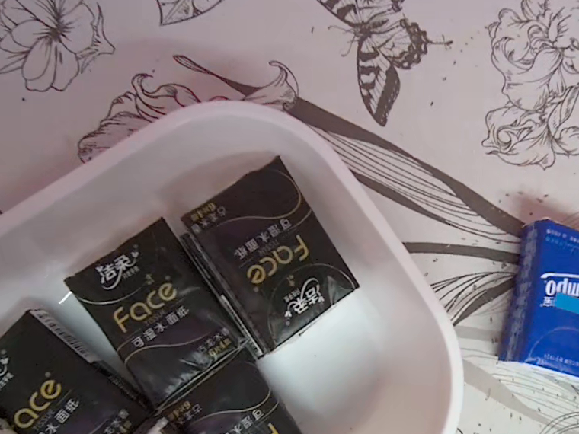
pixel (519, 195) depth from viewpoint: 28.1 centimeters
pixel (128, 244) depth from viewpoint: 23.4 centimeters
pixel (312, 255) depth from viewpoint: 21.4 centimeters
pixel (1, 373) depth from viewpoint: 21.8 centimeters
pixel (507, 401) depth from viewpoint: 25.4 centimeters
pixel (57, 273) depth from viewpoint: 24.0 centimeters
